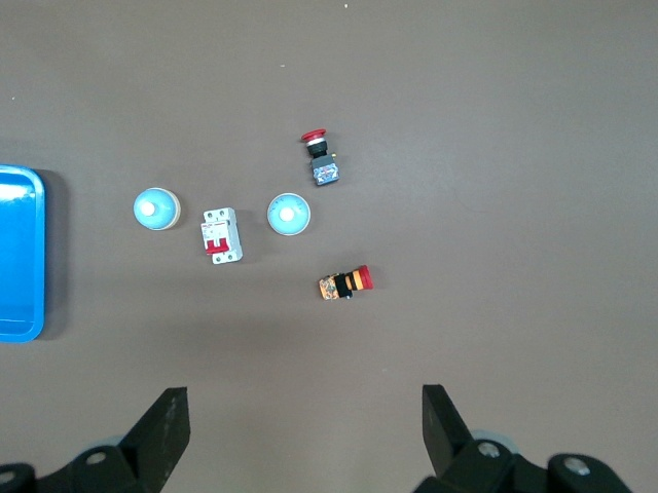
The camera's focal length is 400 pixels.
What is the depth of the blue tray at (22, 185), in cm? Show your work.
True size: about 25.8 cm
Edges: (22, 166), (22, 341)
Size in the image = 341 - 166 = 175 px
Distance = focal length * true size / size in the image = 400 * 25.8 / 175 = 59.0 cm
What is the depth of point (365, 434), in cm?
64.4
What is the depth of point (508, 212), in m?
0.614
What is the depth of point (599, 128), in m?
0.604
